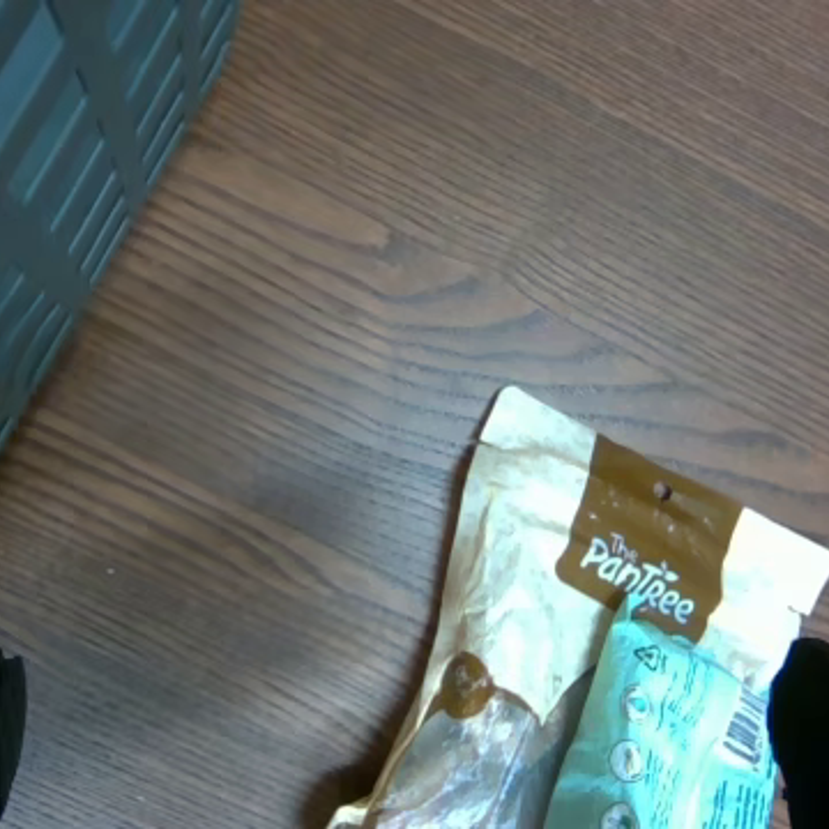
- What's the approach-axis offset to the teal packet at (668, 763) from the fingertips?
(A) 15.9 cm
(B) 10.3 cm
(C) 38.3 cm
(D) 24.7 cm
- (B)
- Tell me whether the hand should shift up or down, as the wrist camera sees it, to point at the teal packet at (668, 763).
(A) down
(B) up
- (A)
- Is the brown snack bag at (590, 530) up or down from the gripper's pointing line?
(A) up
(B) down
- (B)
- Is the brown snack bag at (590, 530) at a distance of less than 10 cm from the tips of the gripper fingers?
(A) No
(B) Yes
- (A)
